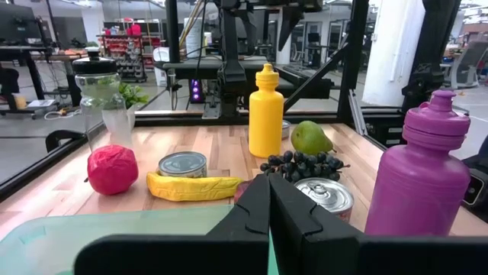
Input: Always grabbing the leftmost remaining item in view, which of the yellow squeeze bottle located at 264,98 or the red ball gets picked second? Answer in JSON.
Output: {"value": "the yellow squeeze bottle"}
Input: Suppose someone pokes the red ball so it slides left in the picture; does it go away from the centre or toward the centre of the frame? Answer in JSON.
Output: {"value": "away from the centre"}
Input: If the arm jogs its gripper a bit to the right in the camera image, does that move it away from or toward the green pear? Answer in JSON.
Output: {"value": "toward"}
Input: After rotating the image 180 degrees, would the yellow squeeze bottle located at 264,98 be shown lower than the green pear? Answer in JSON.
Output: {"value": "yes"}
